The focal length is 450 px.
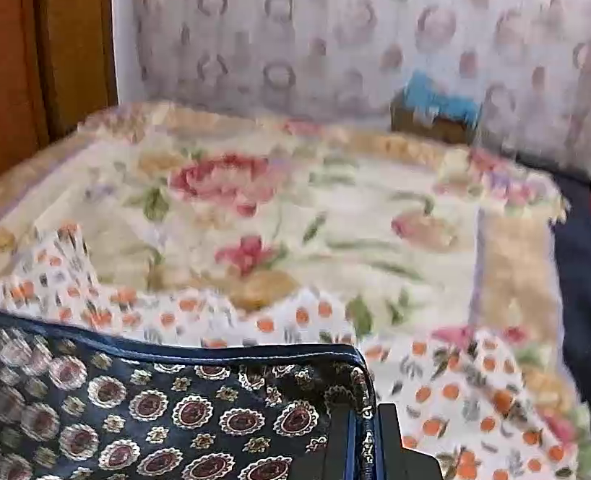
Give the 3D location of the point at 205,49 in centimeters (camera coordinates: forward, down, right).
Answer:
(187.9, -86.0, -42.4)

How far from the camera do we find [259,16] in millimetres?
1735

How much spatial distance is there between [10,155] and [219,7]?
1.127 metres

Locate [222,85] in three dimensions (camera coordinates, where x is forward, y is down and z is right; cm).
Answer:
(195.2, -70.3, -34.3)

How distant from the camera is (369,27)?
5.347 feet

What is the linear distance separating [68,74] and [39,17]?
0.233 metres

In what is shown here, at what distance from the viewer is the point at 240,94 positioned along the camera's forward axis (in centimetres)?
194.8

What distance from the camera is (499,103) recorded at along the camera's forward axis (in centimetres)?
160.2

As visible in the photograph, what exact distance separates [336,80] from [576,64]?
0.974m

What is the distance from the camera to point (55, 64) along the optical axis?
3.587ft

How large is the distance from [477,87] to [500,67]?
0.126 meters

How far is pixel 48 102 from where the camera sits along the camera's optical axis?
44.55 inches

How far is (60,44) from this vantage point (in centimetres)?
109.6

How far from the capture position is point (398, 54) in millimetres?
1651

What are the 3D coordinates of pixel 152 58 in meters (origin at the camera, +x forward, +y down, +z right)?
(1.976, -0.879, -0.704)

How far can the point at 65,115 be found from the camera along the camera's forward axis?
120.2cm

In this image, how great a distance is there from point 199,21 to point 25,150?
1057mm

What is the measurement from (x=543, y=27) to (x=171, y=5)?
1556mm
